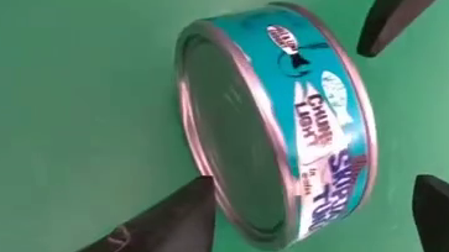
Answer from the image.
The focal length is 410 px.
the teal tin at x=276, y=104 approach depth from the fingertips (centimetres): 0.7
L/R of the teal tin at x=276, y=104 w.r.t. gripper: left
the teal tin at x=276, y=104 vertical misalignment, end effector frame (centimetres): up: 2.4
